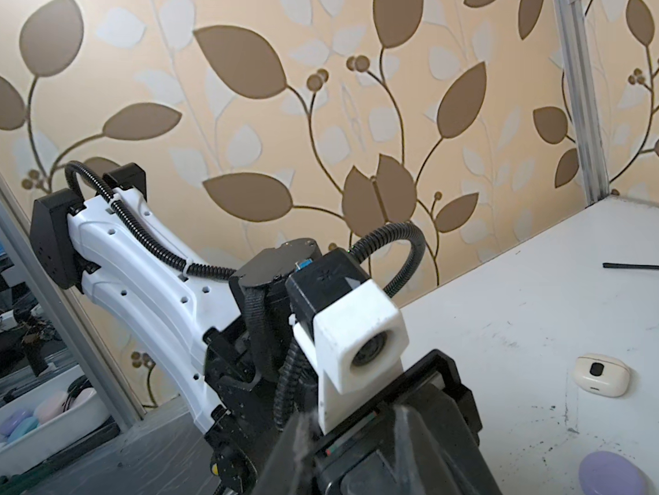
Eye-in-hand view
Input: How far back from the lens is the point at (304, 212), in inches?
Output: 27.5 inches.
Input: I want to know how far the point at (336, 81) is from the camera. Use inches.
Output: 25.5 inches.
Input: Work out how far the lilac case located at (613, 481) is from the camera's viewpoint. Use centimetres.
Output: 34.5 centimetres.
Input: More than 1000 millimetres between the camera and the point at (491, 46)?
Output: No.
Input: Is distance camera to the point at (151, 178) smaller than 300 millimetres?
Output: No.
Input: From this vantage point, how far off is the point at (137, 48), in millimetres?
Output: 562 millimetres.
